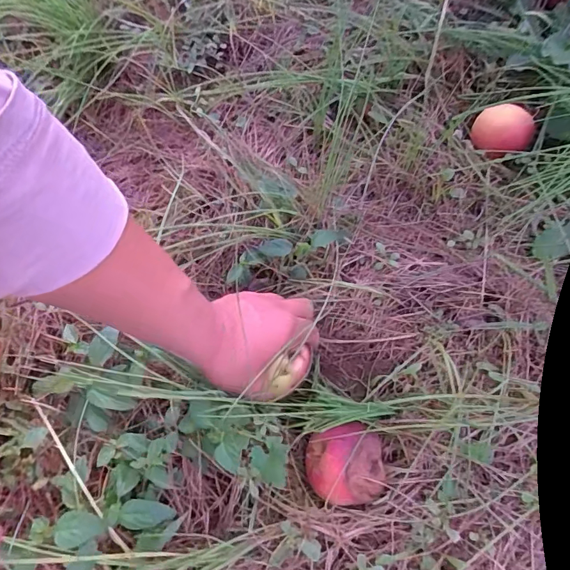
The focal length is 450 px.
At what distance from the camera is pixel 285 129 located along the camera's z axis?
640 mm

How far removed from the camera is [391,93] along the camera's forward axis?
1.924 ft

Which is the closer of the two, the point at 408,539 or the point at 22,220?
the point at 22,220

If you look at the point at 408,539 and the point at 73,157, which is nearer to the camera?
the point at 73,157

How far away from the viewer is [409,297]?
535mm

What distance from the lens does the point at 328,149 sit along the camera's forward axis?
628mm

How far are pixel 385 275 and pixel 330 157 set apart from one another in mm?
198

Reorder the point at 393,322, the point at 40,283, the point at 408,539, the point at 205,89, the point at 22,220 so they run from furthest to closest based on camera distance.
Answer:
the point at 205,89
the point at 393,322
the point at 408,539
the point at 40,283
the point at 22,220

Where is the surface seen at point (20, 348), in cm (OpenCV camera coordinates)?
(-31.5, 7.6, 53.5)

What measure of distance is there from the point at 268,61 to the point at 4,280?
532 mm

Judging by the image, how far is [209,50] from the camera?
64.9 centimetres

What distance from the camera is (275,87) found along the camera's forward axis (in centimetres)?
61.1

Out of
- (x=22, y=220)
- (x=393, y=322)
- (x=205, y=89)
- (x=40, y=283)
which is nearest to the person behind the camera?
(x=22, y=220)

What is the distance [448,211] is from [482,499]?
32.8 cm

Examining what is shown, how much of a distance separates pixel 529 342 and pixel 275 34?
53.5cm

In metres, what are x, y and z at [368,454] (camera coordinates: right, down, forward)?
(0.080, 0.163, 0.432)

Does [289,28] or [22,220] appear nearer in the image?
[22,220]

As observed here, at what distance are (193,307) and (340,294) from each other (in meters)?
0.218

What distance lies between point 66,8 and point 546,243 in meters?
0.692

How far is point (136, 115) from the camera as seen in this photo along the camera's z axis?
0.664 meters

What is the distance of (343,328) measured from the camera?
1.726 feet

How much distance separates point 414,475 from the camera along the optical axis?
46.7 cm

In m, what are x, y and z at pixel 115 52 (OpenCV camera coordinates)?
(-0.239, -0.328, 0.633)
